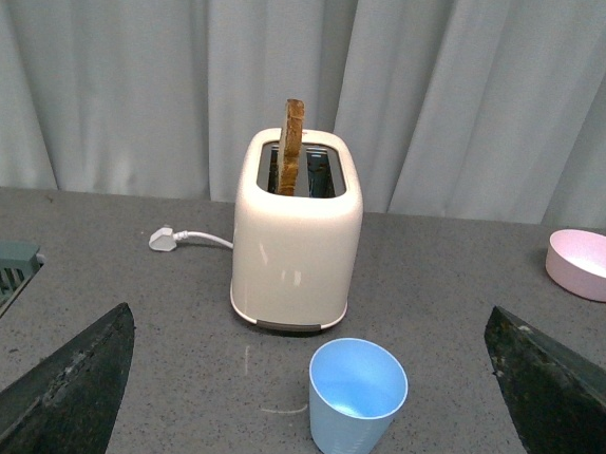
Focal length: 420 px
Question: How far past the fingertips, in the pointing direction, is the cup at pixel (358, 379)? Reply in plain English.
Answer: 0.190 m.

Question: What's the sideways correction so the jaws line up with the cup at pixel (358, 379)? Reply in plain English.
Answer: Maybe 0.073 m to the right.

